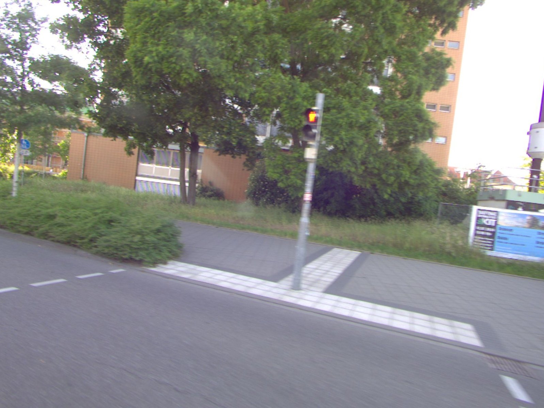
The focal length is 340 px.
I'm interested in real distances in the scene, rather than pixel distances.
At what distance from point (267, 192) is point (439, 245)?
15.0 meters

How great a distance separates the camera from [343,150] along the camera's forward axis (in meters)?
12.4

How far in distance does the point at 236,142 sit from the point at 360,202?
1044 centimetres

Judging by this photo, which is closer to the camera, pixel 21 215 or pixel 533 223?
pixel 21 215

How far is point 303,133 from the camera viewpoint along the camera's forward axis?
5790 mm

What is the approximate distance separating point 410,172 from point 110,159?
25.5m

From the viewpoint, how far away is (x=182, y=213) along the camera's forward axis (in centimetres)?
1568

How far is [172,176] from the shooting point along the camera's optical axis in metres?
29.4

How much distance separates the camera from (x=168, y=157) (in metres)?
29.4

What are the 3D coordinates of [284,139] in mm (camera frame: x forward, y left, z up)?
(12886, -501, 2352)

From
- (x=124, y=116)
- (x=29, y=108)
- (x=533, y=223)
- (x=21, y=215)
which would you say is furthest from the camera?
(x=124, y=116)

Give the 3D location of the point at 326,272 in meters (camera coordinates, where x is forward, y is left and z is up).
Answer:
(7.87, -1.29, -1.56)

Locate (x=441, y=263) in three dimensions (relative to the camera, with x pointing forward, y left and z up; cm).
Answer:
(1048, -544, -183)

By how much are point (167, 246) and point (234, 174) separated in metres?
21.2

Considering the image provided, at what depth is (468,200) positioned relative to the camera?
21.7 m

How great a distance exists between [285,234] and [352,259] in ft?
12.1

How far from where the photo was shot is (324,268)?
8.23 metres

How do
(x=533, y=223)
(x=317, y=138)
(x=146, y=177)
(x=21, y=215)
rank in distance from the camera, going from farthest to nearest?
(x=146, y=177)
(x=533, y=223)
(x=21, y=215)
(x=317, y=138)

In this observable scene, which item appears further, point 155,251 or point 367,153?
point 367,153

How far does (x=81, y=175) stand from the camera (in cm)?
3032

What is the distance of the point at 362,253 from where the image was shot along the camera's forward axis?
10.9 m

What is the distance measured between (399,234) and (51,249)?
10508mm

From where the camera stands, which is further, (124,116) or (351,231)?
(124,116)
